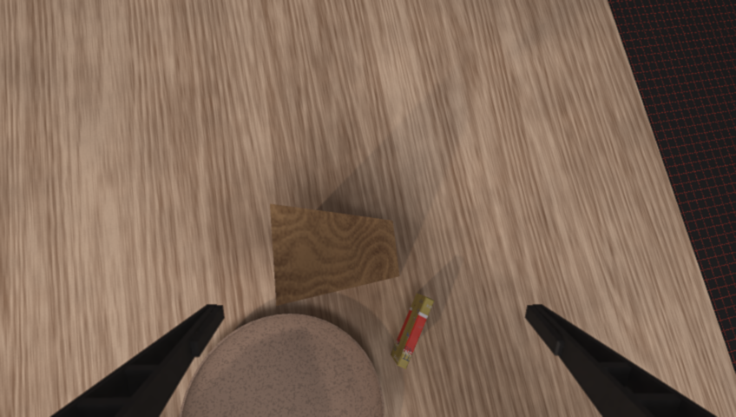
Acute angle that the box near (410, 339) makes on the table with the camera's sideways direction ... 65 degrees
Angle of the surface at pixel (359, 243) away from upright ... 35 degrees
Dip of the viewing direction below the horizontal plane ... 79 degrees
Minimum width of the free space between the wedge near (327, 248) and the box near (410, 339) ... 1.9 cm
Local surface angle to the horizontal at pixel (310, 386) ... 0 degrees
